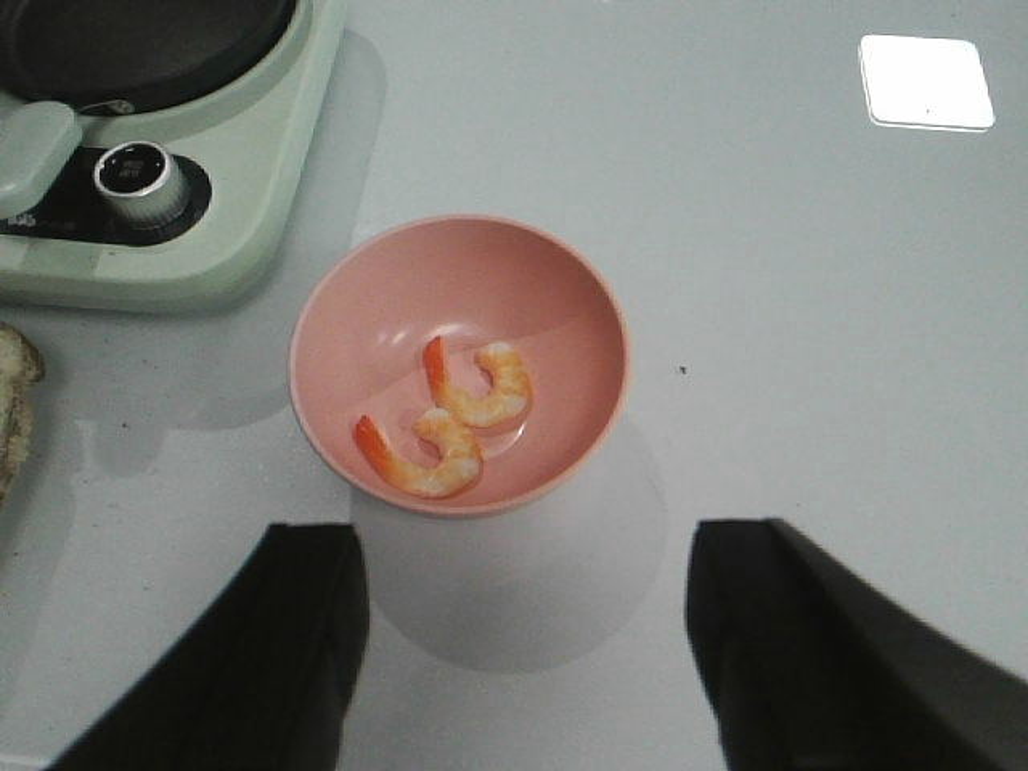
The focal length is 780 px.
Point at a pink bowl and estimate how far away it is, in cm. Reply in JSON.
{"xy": [469, 280], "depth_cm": 35.6}
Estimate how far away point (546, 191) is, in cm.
42.4
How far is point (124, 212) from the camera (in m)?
0.326
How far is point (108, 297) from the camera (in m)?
0.342
